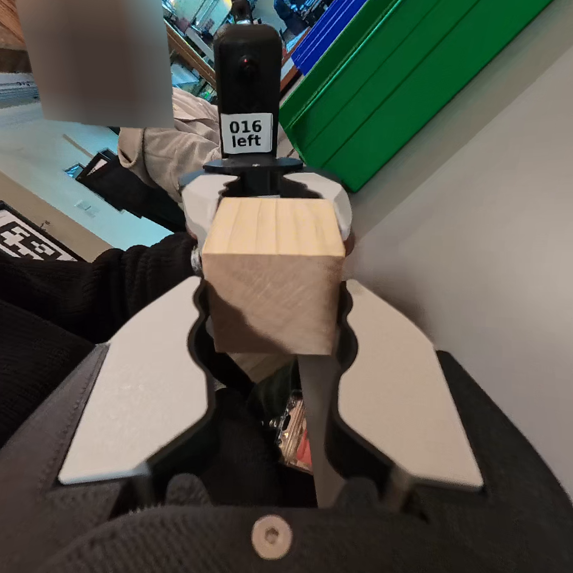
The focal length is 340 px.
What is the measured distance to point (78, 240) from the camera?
12.399 ft

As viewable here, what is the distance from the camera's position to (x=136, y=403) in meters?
0.073

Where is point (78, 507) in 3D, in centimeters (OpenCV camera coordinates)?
(-3.5, 3.7, 5.4)

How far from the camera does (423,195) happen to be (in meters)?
0.288

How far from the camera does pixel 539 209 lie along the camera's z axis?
0.644ft

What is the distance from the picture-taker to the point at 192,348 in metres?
0.091

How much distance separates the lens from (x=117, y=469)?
60 millimetres

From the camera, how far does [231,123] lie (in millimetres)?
259

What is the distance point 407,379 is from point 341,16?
81.7 centimetres

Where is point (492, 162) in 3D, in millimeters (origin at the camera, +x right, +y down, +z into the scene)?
(144, -86, 250)

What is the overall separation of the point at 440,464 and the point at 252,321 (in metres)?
0.084

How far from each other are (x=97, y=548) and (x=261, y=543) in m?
0.023

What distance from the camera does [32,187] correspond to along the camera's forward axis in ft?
11.802

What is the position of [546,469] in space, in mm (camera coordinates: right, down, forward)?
(49, 35, 65)

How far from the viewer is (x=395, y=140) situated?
1.186 ft

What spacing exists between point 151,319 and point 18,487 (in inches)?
2.00
